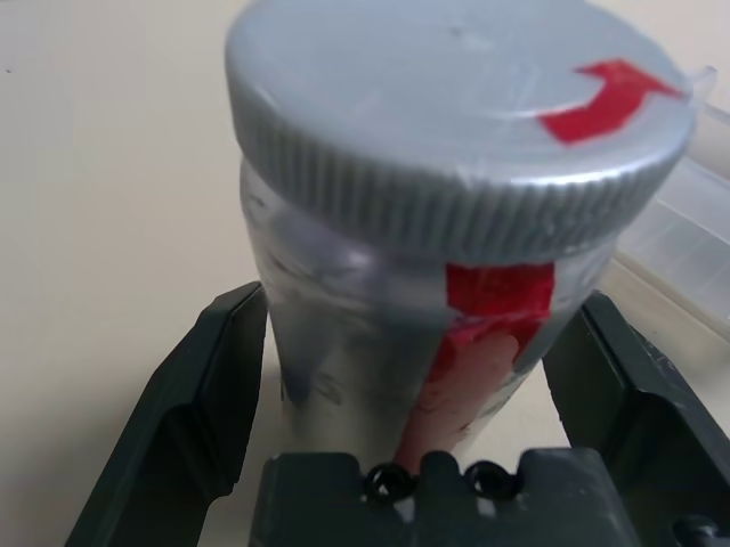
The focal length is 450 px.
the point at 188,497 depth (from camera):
80mm.
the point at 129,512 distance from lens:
63mm.
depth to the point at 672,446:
72mm.
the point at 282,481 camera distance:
62mm.
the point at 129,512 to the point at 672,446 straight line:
84mm.
